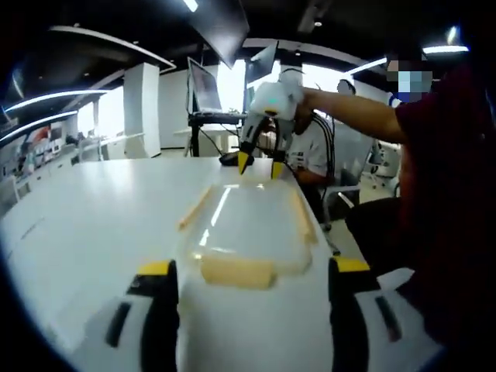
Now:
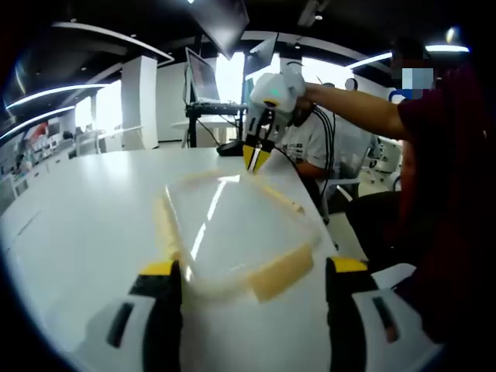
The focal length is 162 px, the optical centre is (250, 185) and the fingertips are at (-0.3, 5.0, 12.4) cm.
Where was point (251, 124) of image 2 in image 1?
[249, 131]
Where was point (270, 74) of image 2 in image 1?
[269, 83]
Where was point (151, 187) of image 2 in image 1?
[154, 195]
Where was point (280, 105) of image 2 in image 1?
[280, 113]
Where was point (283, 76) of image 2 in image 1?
[282, 84]
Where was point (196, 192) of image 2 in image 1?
[200, 200]
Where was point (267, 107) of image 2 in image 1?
[267, 115]
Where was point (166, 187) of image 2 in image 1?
[169, 195]
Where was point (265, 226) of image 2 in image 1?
[267, 232]
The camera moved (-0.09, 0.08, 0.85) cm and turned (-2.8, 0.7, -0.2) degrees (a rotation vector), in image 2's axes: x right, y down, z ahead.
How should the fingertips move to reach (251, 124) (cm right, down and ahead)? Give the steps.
In image 1: (249, 131)
Lens distortion: small
Without the rotation = (249, 131) rotated by (2.8, -0.7, 0.2) degrees = (247, 122)
Parallax in x = 247 - 251 = -4 px, too small to triangulate
Depth ≈ 30.2 cm
Right of the camera ≈ 0.2 cm
Down from the camera ≈ -11.9 cm
Offset = (right, down, depth) - fingertips = (0.2, -11.9, 30.2) - (-0.3, 5.0, 12.4) = (0.5, -16.9, 17.8) cm
Between the fingers? no
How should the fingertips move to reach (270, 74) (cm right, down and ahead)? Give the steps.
In image 1: (269, 83)
Lens distortion: too large to triangulate
Depth ≈ 22.4 cm
Right of the camera ≈ 3.3 cm
Down from the camera ≈ -18.5 cm
Offset = (right, down, depth) - fingertips = (3.3, -18.5, 22.4) - (-0.3, 5.0, 12.4) = (3.6, -23.5, 10.0) cm
Between the fingers? no
